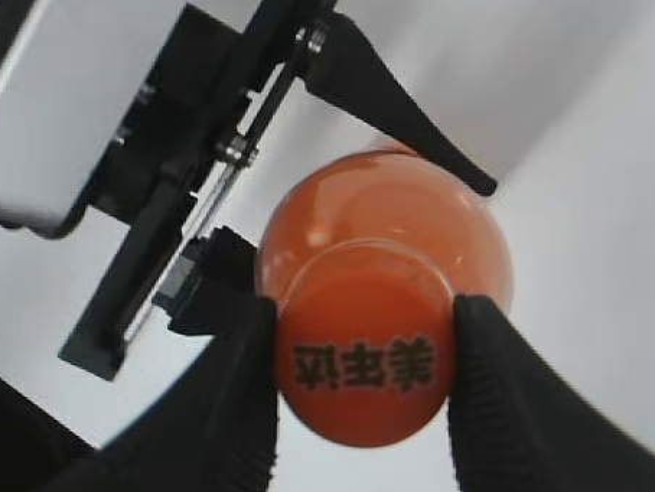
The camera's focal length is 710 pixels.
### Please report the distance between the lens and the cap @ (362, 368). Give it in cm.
It's 11 cm away.

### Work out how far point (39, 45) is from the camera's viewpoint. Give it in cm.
About 13 cm from the camera.

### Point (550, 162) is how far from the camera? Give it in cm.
About 33 cm.

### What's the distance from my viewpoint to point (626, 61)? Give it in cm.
32 cm, roughly.

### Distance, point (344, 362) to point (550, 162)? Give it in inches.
My estimate is 10 in.

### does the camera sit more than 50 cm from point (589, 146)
no

